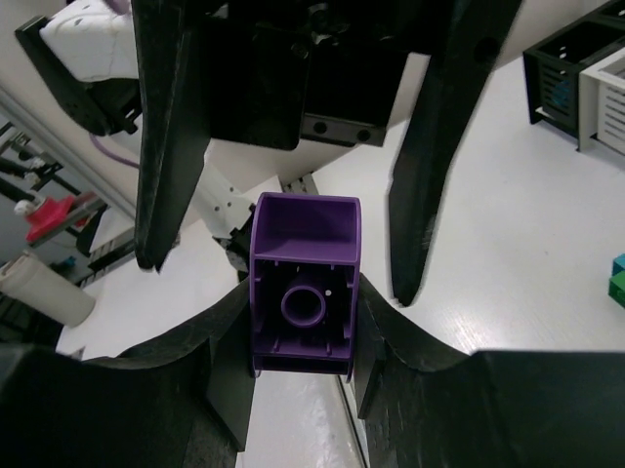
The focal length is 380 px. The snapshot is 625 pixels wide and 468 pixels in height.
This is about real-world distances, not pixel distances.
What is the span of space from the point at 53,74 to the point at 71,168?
0.436 metres

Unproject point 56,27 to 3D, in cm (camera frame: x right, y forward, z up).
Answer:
(-22.8, 32.6, 17.6)

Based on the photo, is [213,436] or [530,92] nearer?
[213,436]

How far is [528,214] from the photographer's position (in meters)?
0.519

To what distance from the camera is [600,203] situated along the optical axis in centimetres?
48.2

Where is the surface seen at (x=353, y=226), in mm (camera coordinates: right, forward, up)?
(10, 125, 2)

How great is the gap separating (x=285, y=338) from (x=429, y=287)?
424 mm

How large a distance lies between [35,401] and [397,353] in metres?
0.056

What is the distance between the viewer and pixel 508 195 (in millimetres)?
556

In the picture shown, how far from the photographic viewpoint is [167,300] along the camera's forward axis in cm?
76.3

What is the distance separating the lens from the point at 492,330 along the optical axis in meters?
0.442

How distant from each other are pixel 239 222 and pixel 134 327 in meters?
0.396

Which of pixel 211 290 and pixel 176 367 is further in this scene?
pixel 211 290

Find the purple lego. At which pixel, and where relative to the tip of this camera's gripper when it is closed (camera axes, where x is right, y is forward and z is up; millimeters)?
(303, 238), offset (0, -25, 17)

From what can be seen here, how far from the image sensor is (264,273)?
0.123 metres

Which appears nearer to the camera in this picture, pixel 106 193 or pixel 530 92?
pixel 530 92

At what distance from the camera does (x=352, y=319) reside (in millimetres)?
120

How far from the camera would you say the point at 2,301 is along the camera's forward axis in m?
2.021
